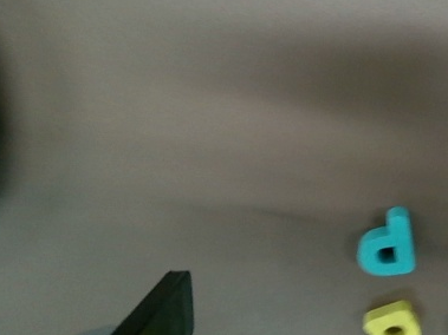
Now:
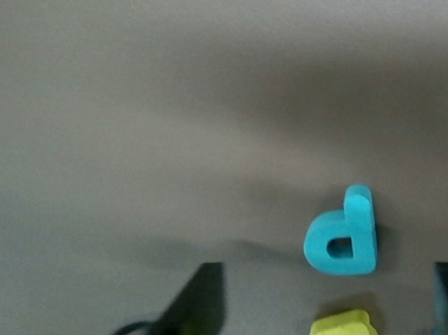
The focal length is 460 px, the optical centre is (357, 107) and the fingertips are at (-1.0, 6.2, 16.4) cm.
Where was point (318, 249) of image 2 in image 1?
[368, 258]
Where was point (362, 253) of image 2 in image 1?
[403, 258]
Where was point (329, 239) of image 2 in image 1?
[376, 250]
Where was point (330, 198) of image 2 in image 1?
[375, 217]
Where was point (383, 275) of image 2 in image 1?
[421, 272]
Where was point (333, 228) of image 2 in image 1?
[379, 241]
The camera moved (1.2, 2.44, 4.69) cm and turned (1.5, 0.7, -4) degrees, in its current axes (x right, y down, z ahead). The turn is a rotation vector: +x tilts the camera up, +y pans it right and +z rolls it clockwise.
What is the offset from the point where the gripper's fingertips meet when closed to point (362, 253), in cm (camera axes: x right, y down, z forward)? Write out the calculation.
In image 1: (403, 258)
Lens distortion: small
With the camera's turn undone = (403, 258) rotated by (-1.5, -0.7, 4) degrees = (387, 274)
Parallax in x = 387 - 362 = 25 px
Pixels from centre = 387 - 357 = 30 px
Depth = (focal length * move right - pixels from centre * move ahead) / parallax = (460 * 1.2 - 30 * 4.69) / 25 = (552 - 140.7) / 25 = 411.3 / 25 = 16.5 cm
Right of the camera = (x - centre x) * depth / focal length = (362 - 357) * 16.5 / 460 = 0.2 cm
Down from the camera = (y - centre y) * depth / focal length = (253 - 107) * 16.5 / 460 = 5.2 cm
From the fingertips = (right, down, depth) - fingertips = (0.2, 5.2, 16.5) - (-1.0, 6.2, 16.4) = (1.2, -1.0, 0.1) cm
Between the fingers? yes
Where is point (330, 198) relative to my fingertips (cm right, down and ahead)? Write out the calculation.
In image 1: (375, 217)
Lens distortion: small
With the camera's turn undone = (375, 217) rotated by (-1.5, -0.7, 4) degrees = (361, 231)
Parallax in y = 231 - 198 = 33 px
Pixels from centre = 231 - 107 = 124 px
Depth = (focal length * move down - pixels from centre * move ahead) / parallax = (460 * 2.44 - 124 * 4.69) / 33 = (1122.4 - 581.56) / 33 = 540.84 / 33 = 16.4 cm
Right of the camera = (x - centre x) * depth / focal length = (330 - 357) * 16.4 / 460 = -1.0 cm
Down from the camera = (y - centre y) * depth / focal length = (198 - 107) * 16.4 / 460 = 3.2 cm
From the fingertips = (right, down, depth) - fingertips = (-1.0, 3.2, 16.4) - (-1.0, 6.2, 16.4) = (0.0, -3.0, 0.0) cm
Between the fingers? no
